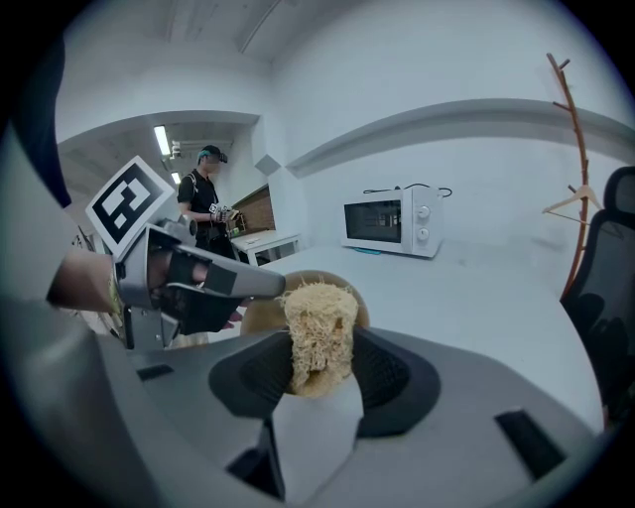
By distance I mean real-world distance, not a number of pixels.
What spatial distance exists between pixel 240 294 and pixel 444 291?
0.413m

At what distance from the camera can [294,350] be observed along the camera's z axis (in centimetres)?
9.5

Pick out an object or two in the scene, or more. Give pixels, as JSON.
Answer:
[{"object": "bowl", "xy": [260, 317]}, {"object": "person", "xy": [209, 199]}]

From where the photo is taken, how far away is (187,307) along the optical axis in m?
0.106

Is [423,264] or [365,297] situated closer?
[365,297]

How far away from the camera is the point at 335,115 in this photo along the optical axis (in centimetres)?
88.9

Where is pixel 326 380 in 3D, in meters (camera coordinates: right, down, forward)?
(0.003, 0.097, 0.095)

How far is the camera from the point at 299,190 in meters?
1.613

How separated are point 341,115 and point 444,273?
1.188 meters

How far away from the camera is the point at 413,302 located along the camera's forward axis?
29.5 cm

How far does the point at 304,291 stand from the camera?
0.107 meters

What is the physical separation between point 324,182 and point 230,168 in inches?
120.25

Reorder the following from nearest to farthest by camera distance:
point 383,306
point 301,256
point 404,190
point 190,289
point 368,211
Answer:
point 190,289 < point 383,306 < point 404,190 < point 368,211 < point 301,256

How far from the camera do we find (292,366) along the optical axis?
0.095 meters

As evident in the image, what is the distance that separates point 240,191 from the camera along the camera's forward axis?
2.751 m

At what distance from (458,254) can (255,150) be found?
6.798ft

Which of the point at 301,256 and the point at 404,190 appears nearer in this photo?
the point at 404,190

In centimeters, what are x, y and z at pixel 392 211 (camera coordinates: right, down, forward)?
(25.8, -15.6, 52.0)
